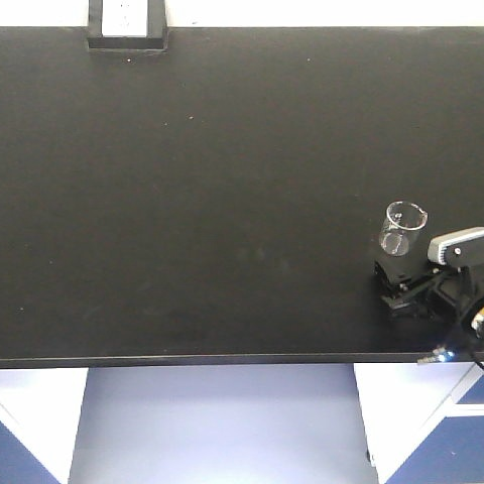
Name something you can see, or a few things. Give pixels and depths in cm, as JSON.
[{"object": "small clear glass beaker", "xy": [402, 218], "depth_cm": 64.8}]
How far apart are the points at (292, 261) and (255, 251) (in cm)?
5.1
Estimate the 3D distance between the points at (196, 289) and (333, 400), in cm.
85.1
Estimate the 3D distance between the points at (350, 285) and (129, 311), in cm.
27.4
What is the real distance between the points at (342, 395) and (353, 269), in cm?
80.2
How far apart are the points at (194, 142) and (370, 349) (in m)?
0.43
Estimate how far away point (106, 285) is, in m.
0.62
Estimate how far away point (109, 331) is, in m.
0.58
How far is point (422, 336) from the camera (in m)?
0.58
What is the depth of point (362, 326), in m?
0.58
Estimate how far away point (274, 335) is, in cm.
57.4
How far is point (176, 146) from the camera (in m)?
0.79
